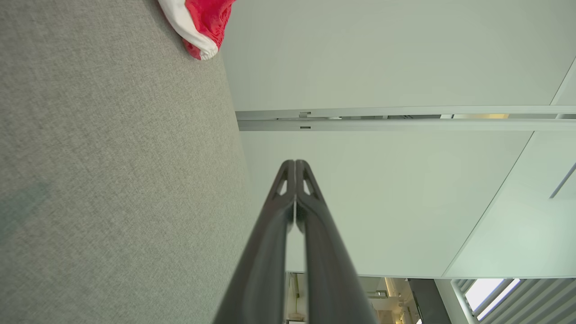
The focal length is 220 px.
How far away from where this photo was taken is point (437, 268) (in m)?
1.106

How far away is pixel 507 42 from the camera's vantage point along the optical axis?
1.734 ft

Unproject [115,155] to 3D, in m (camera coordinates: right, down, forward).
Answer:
(-0.127, 0.001, 0.158)

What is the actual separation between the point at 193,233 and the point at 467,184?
93.5cm

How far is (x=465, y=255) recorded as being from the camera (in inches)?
40.51

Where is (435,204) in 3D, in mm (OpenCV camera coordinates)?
(583, 197, 857)

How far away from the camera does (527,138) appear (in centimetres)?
67.2

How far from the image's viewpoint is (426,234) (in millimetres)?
962

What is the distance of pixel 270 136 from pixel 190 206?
0.531 metres

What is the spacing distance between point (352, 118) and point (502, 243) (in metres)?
0.980

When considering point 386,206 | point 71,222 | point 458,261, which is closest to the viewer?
point 71,222

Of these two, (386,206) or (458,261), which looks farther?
(458,261)

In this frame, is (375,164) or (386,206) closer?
(375,164)

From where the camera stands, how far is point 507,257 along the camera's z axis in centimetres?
101.7

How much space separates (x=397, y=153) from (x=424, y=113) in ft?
0.511

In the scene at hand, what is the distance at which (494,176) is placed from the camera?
0.760 m

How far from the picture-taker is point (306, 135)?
0.745m

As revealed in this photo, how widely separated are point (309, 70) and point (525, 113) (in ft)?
2.204

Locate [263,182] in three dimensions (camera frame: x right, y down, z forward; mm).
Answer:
(-102, 111, 881)

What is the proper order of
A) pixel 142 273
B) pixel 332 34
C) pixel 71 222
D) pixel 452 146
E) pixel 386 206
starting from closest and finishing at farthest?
pixel 71 222
pixel 142 273
pixel 332 34
pixel 452 146
pixel 386 206

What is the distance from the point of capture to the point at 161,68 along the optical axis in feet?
0.671

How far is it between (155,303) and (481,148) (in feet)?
3.044
